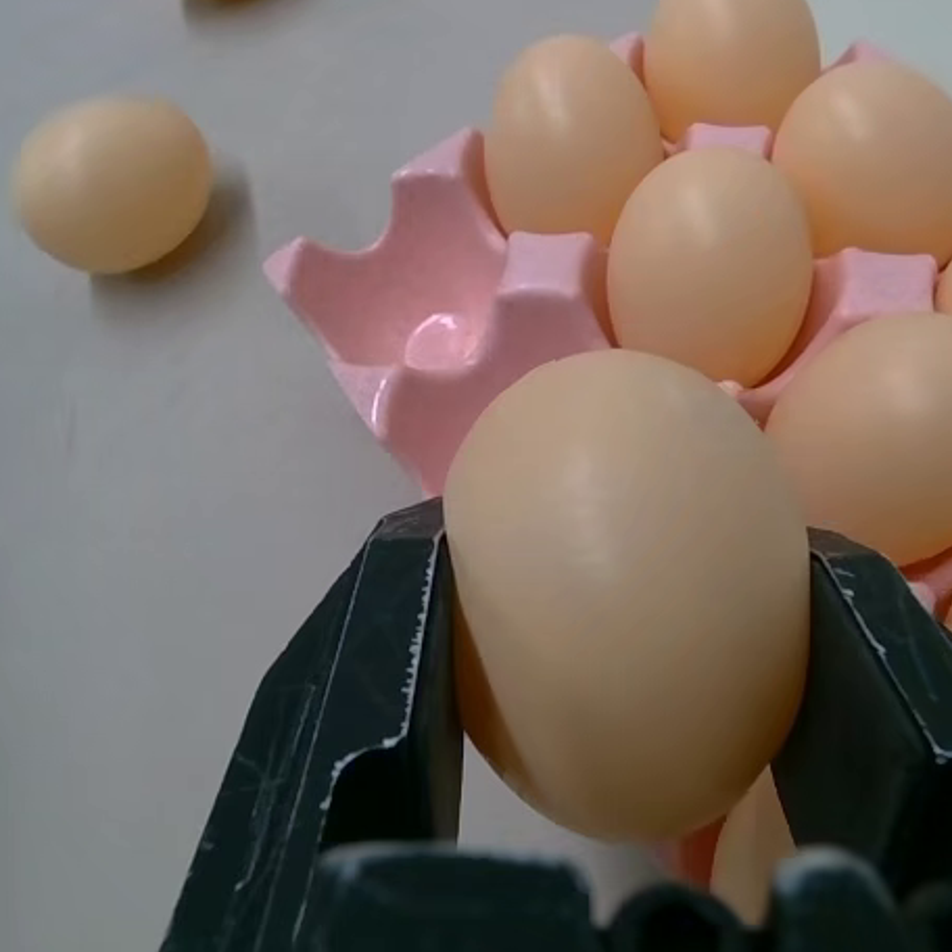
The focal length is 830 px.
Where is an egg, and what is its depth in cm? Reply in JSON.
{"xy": [625, 583], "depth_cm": 7.0}
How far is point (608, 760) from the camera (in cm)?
7.1
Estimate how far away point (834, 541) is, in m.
0.08
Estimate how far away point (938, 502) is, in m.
0.13
